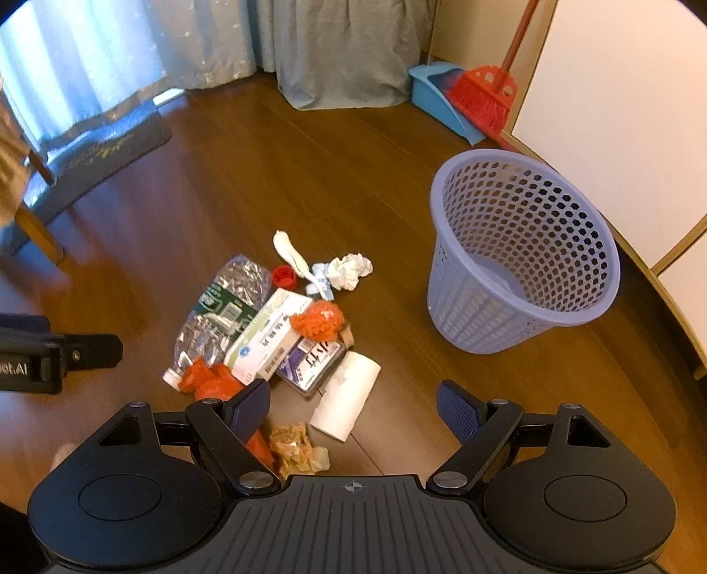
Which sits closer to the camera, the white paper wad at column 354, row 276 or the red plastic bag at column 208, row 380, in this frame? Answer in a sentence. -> Measured from the camera, the closer of the white paper wad at column 354, row 276 and the red plastic bag at column 208, row 380 is the red plastic bag.
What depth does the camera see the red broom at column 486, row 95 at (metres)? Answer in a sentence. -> The distance between the lens and the red broom at column 486, row 95 is 0.621 m.
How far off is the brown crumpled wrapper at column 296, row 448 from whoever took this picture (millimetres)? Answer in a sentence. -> Along the camera's viewing axis, the brown crumpled wrapper at column 296, row 448 is 351 mm out.
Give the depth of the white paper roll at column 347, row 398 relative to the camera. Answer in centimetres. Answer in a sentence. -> The range from the camera to the white paper roll at column 347, row 398 is 38.2 cm.
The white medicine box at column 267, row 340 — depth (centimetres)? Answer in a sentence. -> The distance from the camera to the white medicine box at column 267, row 340 is 40.5 cm.
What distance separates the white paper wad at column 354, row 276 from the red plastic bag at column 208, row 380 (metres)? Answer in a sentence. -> The direct distance between the white paper wad at column 354, row 276 and the red plastic bag at column 208, row 380 works out to 0.242 m.
